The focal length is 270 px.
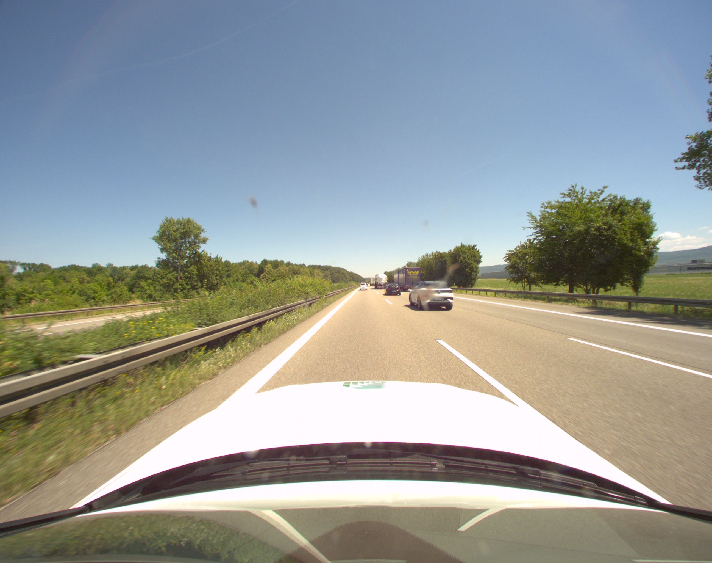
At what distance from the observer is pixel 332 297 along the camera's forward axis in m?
24.1

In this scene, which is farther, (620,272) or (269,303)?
(620,272)

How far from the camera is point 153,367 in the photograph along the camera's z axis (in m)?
4.41

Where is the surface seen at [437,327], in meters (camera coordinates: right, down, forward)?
(2.60, 1.58, 9.01)

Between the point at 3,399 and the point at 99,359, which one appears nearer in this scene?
the point at 3,399

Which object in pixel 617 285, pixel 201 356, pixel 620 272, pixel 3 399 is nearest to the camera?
pixel 3 399

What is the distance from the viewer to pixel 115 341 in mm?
3859

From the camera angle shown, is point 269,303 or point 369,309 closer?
point 269,303

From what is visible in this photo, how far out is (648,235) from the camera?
881 inches

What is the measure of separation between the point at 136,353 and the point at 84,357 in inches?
19.3

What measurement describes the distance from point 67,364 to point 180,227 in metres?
39.0

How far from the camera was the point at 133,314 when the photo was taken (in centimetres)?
539

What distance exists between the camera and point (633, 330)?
312 inches

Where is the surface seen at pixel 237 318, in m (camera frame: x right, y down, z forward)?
(-3.01, 0.93, 6.47)

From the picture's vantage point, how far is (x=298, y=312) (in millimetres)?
11628

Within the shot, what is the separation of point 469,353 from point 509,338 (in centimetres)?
220

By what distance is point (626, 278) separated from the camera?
64.6 feet

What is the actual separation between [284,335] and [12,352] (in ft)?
17.4

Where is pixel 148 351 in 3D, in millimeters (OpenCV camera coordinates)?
(-3139, 1044, 3942)

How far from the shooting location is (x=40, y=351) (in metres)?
2.99

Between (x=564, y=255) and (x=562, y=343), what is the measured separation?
21.0 meters

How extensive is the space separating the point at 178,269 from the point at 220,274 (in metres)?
9.59

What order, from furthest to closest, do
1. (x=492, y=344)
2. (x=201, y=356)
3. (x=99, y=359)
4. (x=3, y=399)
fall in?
(x=492, y=344) > (x=201, y=356) > (x=99, y=359) > (x=3, y=399)
